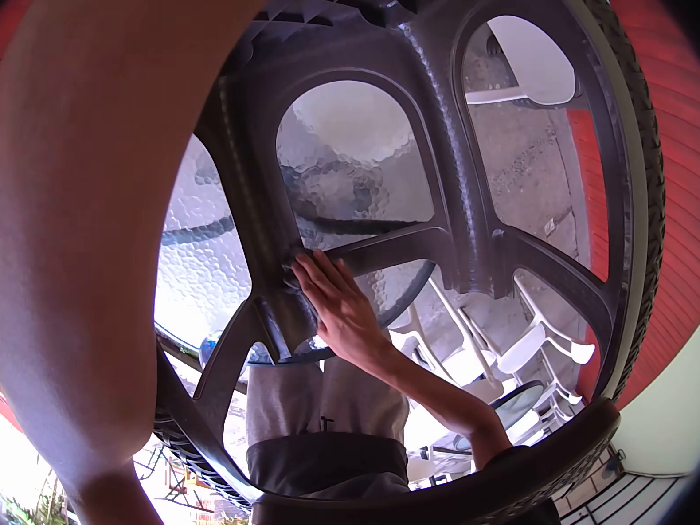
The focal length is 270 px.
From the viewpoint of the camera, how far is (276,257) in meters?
0.369

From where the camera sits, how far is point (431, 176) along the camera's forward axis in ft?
1.127

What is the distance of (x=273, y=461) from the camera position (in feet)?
1.254

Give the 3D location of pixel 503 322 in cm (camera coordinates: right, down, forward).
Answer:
(117.3, 45.0, 180.5)

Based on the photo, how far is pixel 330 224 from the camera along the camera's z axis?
0.397 m

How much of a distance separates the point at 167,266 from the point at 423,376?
42.9 centimetres

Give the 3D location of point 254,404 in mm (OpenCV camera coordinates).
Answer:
(-196, 299, 491)

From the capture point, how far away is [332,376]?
54.1 centimetres

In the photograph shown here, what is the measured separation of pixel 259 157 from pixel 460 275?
1.148 feet

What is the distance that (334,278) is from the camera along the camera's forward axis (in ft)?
1.205

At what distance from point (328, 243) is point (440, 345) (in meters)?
1.600

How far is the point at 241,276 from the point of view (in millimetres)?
404

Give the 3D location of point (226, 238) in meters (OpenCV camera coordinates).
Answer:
(-0.179, -0.035, 0.368)

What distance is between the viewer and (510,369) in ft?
4.446

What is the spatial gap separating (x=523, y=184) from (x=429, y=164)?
1.290 metres

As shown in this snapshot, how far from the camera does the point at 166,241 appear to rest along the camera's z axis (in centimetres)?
33.9
